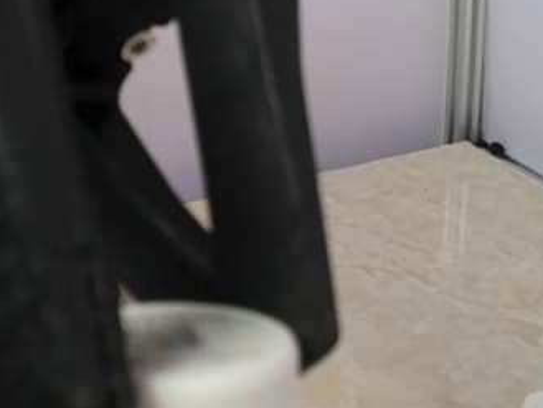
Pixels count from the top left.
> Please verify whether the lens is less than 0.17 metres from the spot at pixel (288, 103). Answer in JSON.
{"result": true}
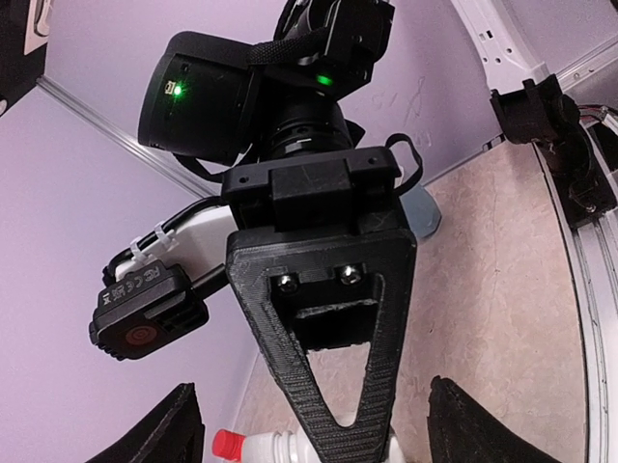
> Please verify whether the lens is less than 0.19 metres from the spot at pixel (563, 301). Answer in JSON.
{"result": false}
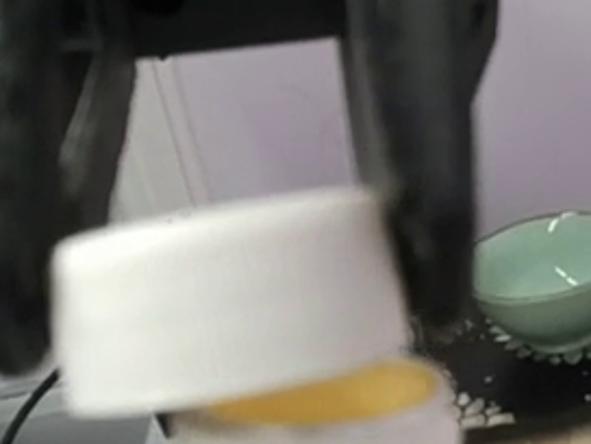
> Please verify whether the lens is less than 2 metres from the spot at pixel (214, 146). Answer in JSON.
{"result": true}
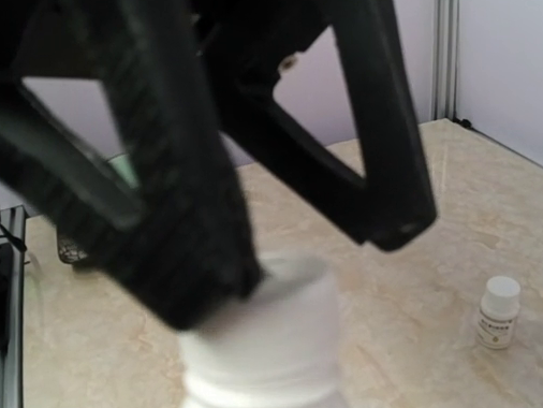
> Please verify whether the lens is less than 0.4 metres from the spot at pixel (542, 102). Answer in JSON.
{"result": false}
